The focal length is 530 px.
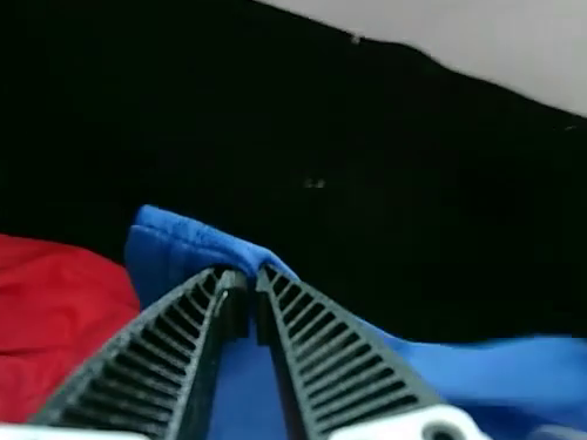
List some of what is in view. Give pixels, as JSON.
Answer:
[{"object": "red garment", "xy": [15, 313]}]

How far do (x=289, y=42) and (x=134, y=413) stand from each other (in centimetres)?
38.1

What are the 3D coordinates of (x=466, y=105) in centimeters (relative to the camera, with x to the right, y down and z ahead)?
(13.9, -9.2, 42.0)

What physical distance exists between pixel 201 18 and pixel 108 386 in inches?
15.23

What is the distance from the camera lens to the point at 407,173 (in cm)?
43.8

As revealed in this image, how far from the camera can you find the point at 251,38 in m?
0.424

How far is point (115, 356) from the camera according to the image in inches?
3.62

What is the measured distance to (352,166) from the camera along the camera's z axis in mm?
440

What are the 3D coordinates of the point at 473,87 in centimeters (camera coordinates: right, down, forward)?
(14.3, -10.5, 41.6)

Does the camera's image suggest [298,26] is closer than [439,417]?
No

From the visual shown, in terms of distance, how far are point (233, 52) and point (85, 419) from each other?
0.384 metres

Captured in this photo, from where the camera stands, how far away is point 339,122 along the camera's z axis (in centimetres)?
43.6

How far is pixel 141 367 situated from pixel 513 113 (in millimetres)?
399

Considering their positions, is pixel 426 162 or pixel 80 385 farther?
pixel 426 162

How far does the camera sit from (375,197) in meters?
0.438

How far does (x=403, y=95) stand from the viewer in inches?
16.69

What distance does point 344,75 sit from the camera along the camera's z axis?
1.398ft
